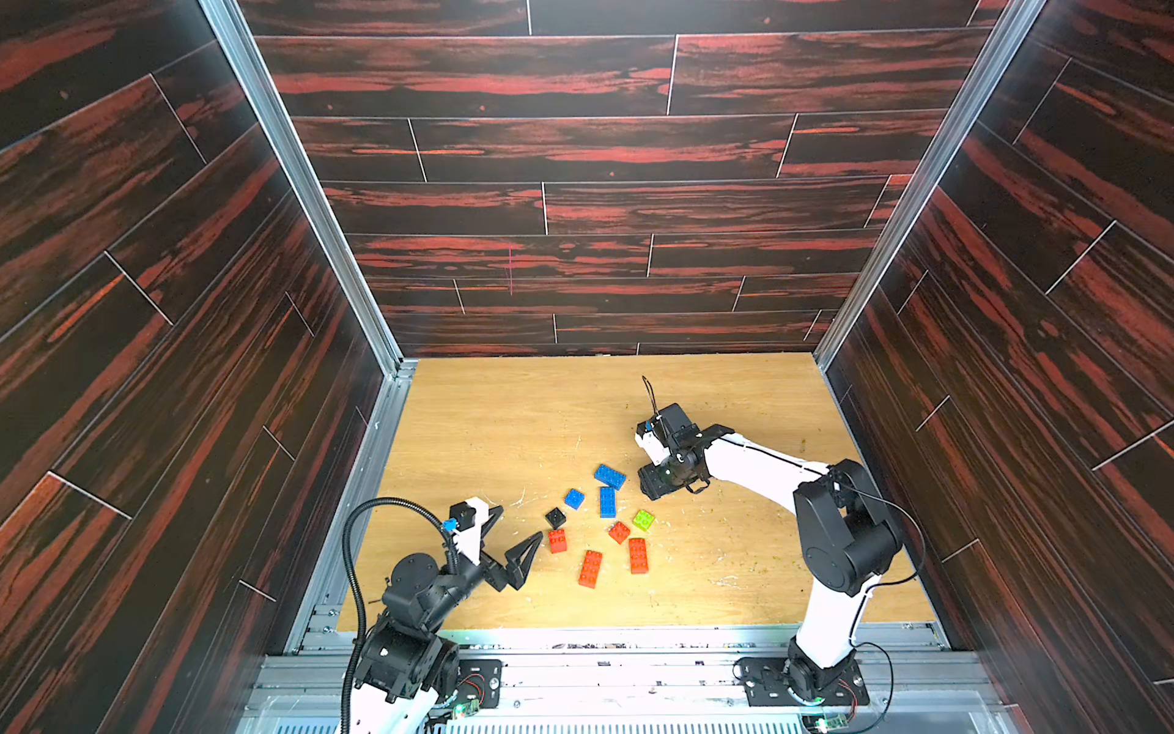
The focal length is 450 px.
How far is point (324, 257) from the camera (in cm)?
96.4
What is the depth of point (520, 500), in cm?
96.9
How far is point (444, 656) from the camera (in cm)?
65.6
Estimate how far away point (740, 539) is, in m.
0.920
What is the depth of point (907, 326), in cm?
93.2
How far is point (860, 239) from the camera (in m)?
0.985
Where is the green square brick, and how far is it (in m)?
(642, 519), 0.924 m
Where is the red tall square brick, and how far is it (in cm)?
(559, 539), 87.9 cm
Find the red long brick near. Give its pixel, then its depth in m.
(587, 577), 0.850 m
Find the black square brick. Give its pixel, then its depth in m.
(555, 517), 0.924 m
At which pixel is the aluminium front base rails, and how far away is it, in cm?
(556, 680), 76.2 cm
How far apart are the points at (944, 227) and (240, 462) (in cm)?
130.7
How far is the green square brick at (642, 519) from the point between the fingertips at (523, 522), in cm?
29.1
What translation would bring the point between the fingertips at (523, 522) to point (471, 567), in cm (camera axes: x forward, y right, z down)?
-8.5, -6.3, 4.5
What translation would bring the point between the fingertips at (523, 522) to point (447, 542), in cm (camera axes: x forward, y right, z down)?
-10.9, -9.1, 0.1
